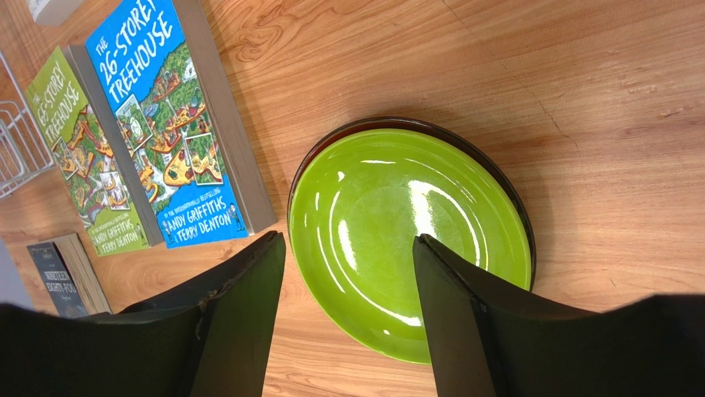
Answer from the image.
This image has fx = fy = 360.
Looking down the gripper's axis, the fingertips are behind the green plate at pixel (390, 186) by 5.7 cm.
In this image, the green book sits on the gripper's left.
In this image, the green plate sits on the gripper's right.
